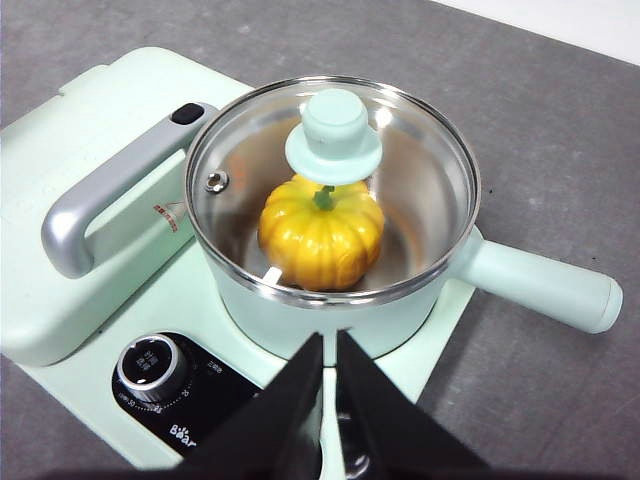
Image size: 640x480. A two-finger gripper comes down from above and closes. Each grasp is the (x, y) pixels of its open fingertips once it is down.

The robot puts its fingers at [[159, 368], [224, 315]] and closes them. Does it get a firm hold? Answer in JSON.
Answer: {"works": false, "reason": "finger_hits_object"}

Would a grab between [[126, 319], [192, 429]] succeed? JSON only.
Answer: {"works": true}

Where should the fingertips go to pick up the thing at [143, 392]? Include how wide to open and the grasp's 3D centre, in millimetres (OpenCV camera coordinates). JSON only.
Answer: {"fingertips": [[113, 336], [203, 408]], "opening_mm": 74, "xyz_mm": [-99, 77, 262]}

